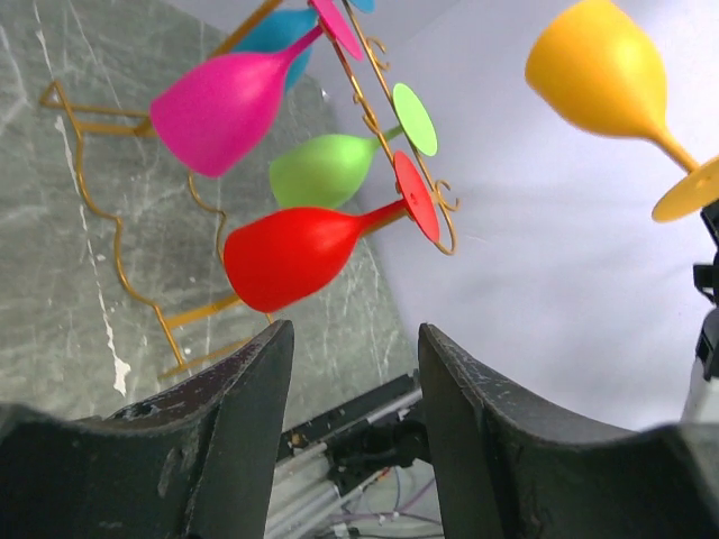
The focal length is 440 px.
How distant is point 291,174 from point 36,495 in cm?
44.4

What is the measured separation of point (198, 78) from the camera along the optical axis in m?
0.346

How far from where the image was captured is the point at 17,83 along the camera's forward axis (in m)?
0.474

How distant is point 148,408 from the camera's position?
0.074 m

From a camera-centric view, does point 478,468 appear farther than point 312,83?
No

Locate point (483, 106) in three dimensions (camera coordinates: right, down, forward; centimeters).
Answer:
(25.0, -33.2, 87.2)

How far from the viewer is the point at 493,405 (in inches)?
3.10

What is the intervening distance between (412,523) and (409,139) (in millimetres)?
635

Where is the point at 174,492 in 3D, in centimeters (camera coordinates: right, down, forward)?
(-2.6, 3.1, 6.2)

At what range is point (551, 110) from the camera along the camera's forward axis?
801mm

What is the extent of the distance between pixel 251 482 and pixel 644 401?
2.747 ft

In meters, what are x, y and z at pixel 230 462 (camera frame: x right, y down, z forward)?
(-0.025, 0.037, 0.085)

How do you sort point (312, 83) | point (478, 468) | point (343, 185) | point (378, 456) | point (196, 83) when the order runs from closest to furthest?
point (478, 468), point (196, 83), point (343, 185), point (378, 456), point (312, 83)

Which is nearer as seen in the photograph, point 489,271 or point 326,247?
point 326,247

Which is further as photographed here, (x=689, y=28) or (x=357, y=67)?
(x=357, y=67)

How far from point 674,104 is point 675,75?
0.046 meters

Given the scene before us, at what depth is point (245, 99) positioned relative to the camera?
34.9 cm

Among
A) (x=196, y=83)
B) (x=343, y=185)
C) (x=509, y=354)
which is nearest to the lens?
(x=196, y=83)

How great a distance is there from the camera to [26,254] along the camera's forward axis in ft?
1.379

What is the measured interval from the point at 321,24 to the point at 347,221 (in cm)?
14.3

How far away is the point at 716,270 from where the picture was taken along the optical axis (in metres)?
0.431

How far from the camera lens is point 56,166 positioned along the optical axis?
0.474 metres

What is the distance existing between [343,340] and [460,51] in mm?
634
